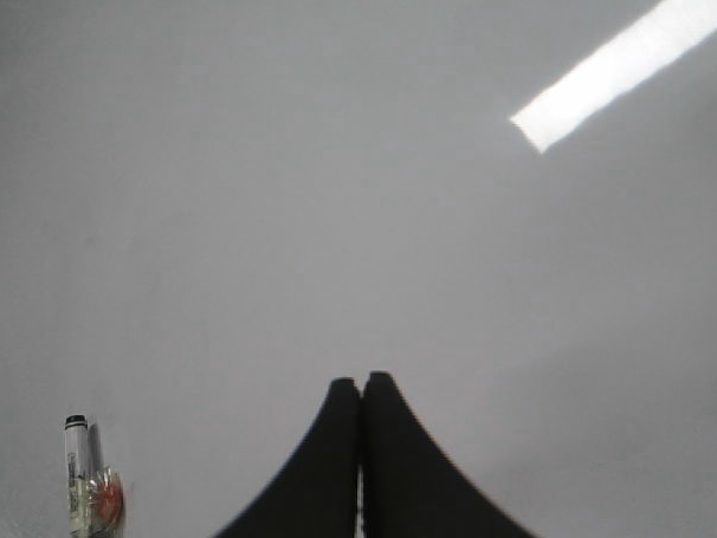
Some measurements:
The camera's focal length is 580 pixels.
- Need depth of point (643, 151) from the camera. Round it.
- Depth: 0.22 m.
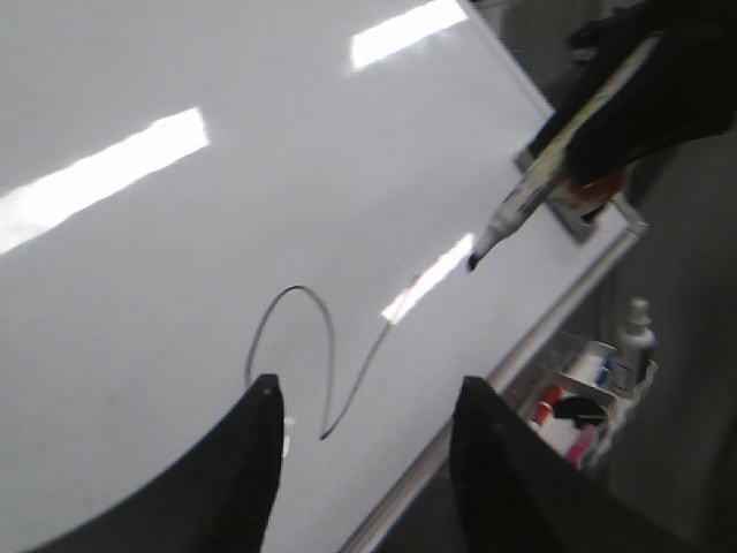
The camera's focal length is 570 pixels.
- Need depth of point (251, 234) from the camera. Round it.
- Depth: 0.44 m.
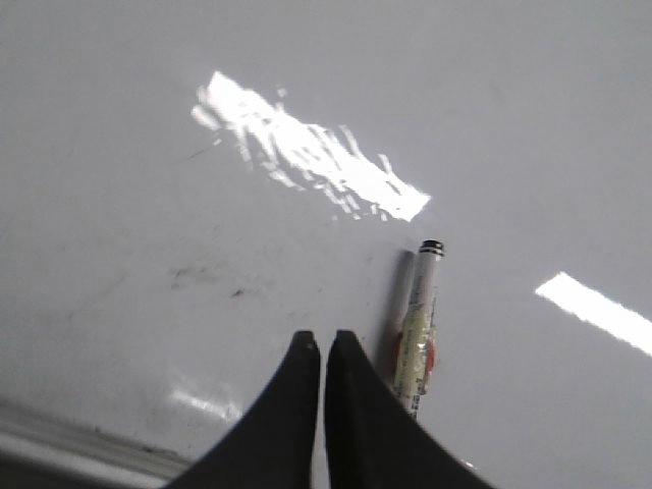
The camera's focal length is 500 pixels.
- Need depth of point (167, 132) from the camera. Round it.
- Depth: 0.25 m.
